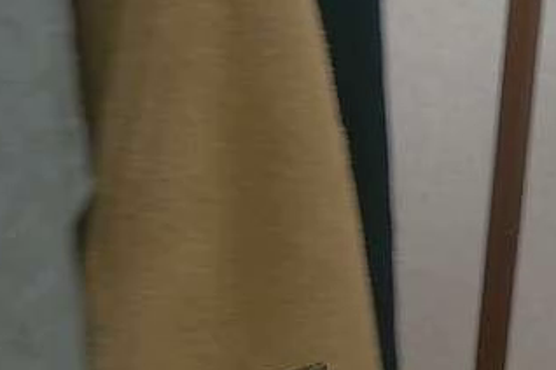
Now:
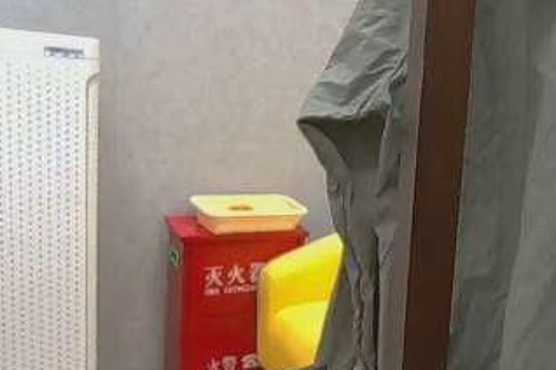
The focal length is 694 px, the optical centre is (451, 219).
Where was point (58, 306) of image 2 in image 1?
out of view
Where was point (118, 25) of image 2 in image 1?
out of view
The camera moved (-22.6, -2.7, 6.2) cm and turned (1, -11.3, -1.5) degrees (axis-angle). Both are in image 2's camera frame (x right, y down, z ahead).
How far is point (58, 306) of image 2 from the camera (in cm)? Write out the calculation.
Match in image 1: out of view, so can't triangulate
Estimated depth ≈ 142.0 cm
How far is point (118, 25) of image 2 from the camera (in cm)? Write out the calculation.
Match in image 1: out of view, so can't triangulate
Estimated depth ≈ 172.7 cm
